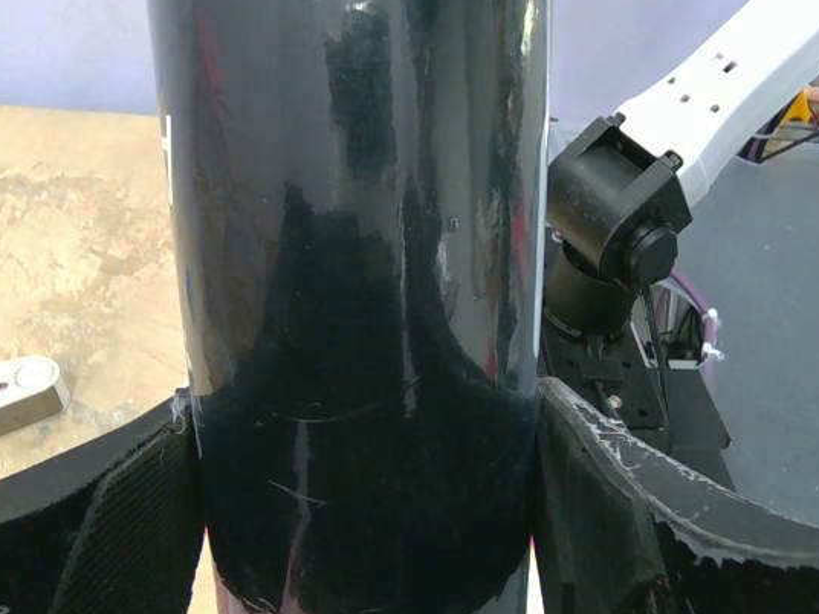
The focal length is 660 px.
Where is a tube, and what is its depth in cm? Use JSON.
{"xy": [352, 20], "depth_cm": 8.1}
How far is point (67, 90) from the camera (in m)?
0.644
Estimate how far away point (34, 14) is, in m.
0.599
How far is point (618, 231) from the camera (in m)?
0.373
